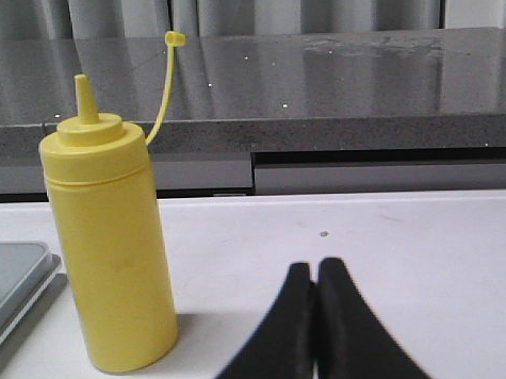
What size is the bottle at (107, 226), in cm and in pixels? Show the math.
True span ≈ 20.2 cm
Opposite edges: (80, 74), (134, 370)
Apparent span = √((134 - 80)² + (370 - 74)²) = 301 px
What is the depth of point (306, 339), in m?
0.082
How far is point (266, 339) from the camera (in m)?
0.081
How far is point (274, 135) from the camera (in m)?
0.581
